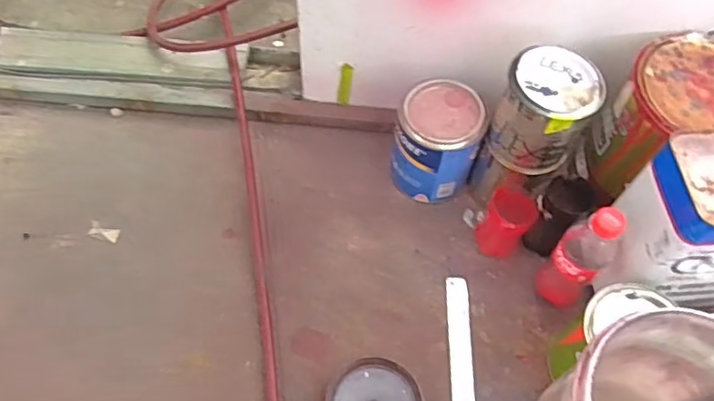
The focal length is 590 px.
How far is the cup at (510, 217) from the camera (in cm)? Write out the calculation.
Edge pixels: (523, 190), (485, 255)
Real size ≈ 9.4 cm
Size in pixels = √((523 − 485)² + (255 − 190)²) = 75 px
Depth = focal length × real size ÷ size in pixels = 590 × 9.4 ÷ 75 = 73.9 cm
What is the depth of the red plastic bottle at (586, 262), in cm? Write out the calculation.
Edge pixels: (621, 211), (543, 300)
Real size ≈ 13.2 cm
Size in pixels = √((621 − 543)² + (300 − 211)²) = 118 px
Depth = focal length × real size ÷ size in pixels = 590 × 13.2 ÷ 118 = 66.0 cm
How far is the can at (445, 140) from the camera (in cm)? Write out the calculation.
Edge pixels: (438, 78), (438, 202)
Real size ≈ 15.9 cm
Size in pixels = 202 − 78 = 124 px
Depth = focal length × real size ÷ size in pixels = 590 × 15.9 ÷ 124 = 75.7 cm
